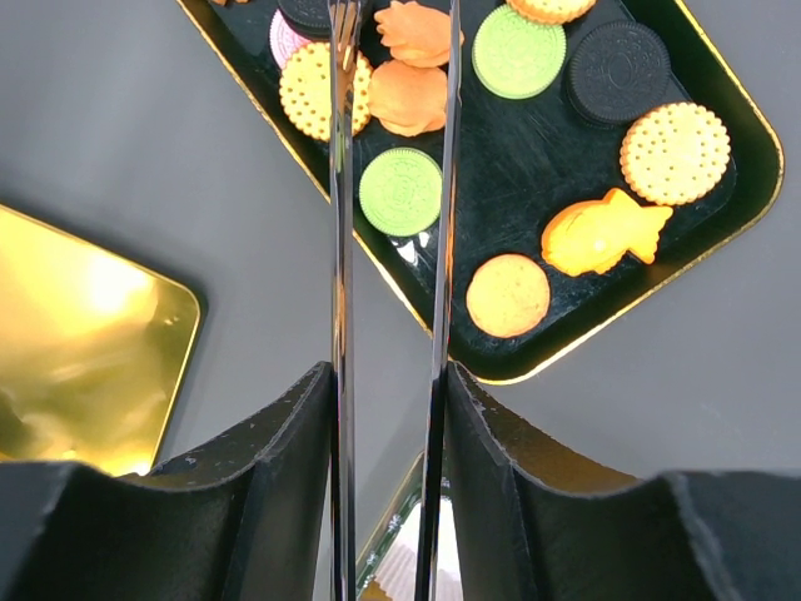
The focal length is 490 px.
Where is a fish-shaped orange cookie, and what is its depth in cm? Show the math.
Position in the image: (588, 238)
Edge pixels: (542, 245), (668, 218)
Apparent size = √((668 - 542)² + (245 - 218)²) = 129 px
True size ≈ 6.3 cm
Depth = focal length · true size / apparent size = 490 · 6.3 / 129 = 23.9 cm
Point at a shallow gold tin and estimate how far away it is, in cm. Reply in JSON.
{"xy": [98, 331], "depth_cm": 29.6}
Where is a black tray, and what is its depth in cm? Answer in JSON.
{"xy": [535, 159], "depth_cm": 25.0}
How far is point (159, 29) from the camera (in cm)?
26.7
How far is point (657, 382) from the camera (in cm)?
26.2
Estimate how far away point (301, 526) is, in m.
0.090
